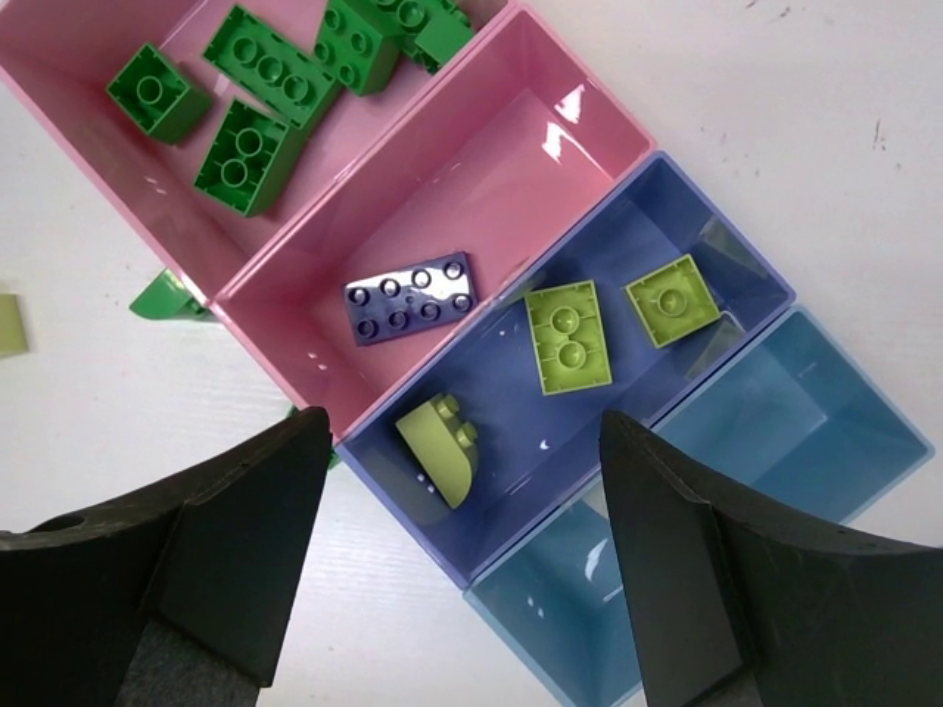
Prompt: How far from the camera would you say the small green brick located at column 165, row 103 is?
Response: 27.5 cm

Prompt: Are my fingertips within 9 cm of the periwinkle bin located at column 538, row 438?
Response: No

Prompt: State whether the dark purple lego located at column 391, row 305 appears left or right of the gripper.
Response: Left

Prompt: How far apart sideways are the gripper tips and the small green brick located at column 165, row 103, and in what direction?
Response: 14.9 cm left

Prompt: From this vantage point, how far off is the dark purple lego located at column 391, row 305?
Response: 27.7 cm

